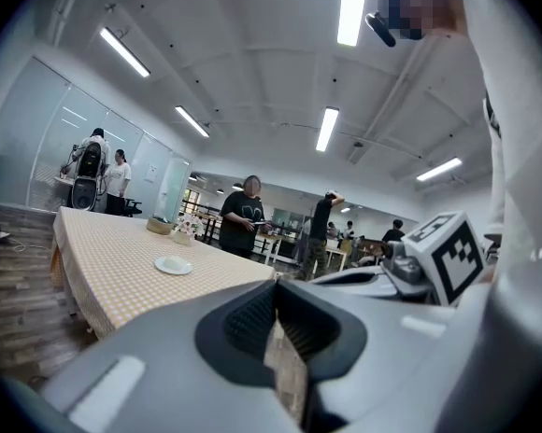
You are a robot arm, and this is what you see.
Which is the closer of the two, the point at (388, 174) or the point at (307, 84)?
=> Pretty sure it's the point at (307, 84).
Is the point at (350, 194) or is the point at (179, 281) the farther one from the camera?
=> the point at (350, 194)
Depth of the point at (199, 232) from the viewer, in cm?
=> Somewhere near 86 centimetres.
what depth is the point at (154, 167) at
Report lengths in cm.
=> Its depth is about 317 centimetres.
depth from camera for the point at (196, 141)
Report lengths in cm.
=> Roughly 434 centimetres from the viewpoint.
